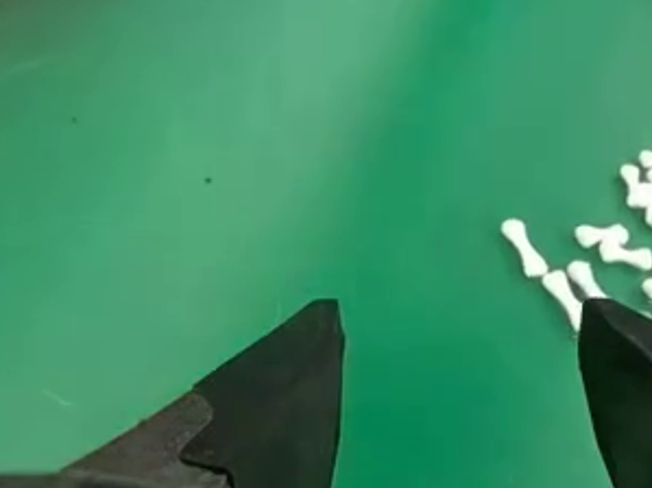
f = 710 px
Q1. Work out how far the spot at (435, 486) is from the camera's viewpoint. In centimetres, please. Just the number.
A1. 19.3

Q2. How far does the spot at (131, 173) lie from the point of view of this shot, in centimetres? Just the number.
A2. 22.9

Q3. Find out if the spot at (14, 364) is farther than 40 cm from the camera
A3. No.

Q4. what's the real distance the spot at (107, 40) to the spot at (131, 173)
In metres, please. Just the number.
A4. 0.067

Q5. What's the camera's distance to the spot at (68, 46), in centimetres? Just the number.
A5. 25.7

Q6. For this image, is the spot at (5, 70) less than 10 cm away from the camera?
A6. No.

